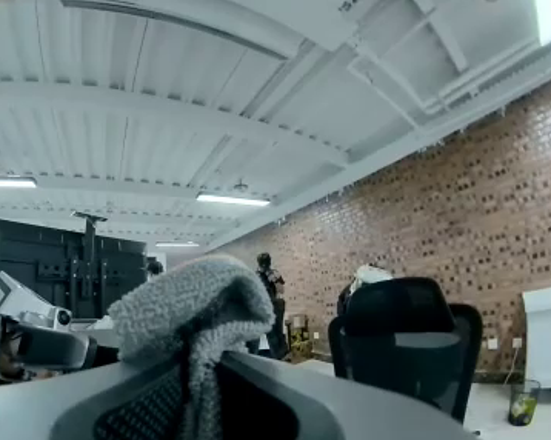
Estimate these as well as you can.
<question>Which has more distance from the camera: pixel (x=333, y=128) or pixel (x=331, y=236)?</question>
<answer>pixel (x=331, y=236)</answer>
<question>Which one's further back, pixel (x=283, y=190) or pixel (x=73, y=91)?</question>
<answer>pixel (x=283, y=190)</answer>
<question>I'm wondering how far pixel (x=333, y=128) is from pixel (x=14, y=143). In feet, please. Just the number.</question>
<answer>12.1</answer>
<question>What depth does the camera see pixel (x=190, y=50) at in feet? Just the number.</question>
<answer>4.6</answer>
<question>what is distance between pixel (x=190, y=50) and pixel (x=331, y=236)
In feet, please. Just the number.</question>
<answer>9.4</answer>
<question>Not the pixel distance, the real one: how far is pixel (x=19, y=242) from pixel (x=73, y=91) in feet? Just the number.</question>
<answer>4.1</answer>
<question>Of pixel (x=19, y=242) and pixel (x=14, y=143), which lies nearer to the camera?</question>
<answer>pixel (x=19, y=242)</answer>
